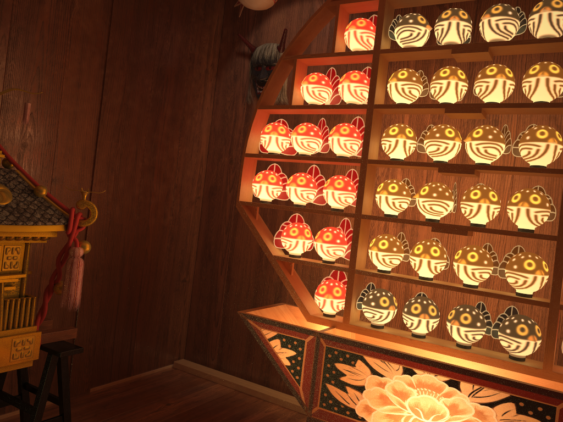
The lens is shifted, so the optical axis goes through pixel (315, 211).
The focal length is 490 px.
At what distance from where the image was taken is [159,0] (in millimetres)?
2700

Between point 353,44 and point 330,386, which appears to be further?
point 353,44

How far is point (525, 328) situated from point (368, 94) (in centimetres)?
104

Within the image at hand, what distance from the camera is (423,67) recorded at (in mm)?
2491

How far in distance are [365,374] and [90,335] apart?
1551mm

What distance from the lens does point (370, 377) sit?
174 centimetres

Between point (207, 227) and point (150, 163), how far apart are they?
1.90 feet

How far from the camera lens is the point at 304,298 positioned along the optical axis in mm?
2071

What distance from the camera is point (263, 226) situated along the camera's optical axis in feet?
7.34

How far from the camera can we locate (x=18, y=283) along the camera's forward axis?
1733 millimetres

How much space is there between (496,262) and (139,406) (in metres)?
1.86

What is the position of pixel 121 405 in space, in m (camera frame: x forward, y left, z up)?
(2.43, 0.97, -0.98)

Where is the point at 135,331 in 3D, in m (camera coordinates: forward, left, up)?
(2.78, 1.03, -0.69)

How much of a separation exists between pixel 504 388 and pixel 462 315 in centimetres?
28

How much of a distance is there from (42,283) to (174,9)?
5.44 feet

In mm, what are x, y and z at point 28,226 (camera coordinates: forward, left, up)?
(1640, 967, -51)

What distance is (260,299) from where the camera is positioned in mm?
2896

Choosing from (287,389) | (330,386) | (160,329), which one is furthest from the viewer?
(160,329)

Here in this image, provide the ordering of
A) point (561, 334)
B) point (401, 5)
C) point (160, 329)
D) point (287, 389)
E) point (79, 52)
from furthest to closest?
1. point (160, 329)
2. point (287, 389)
3. point (79, 52)
4. point (561, 334)
5. point (401, 5)

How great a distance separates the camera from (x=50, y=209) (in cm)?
174

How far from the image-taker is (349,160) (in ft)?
6.47

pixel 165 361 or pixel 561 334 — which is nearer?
pixel 561 334
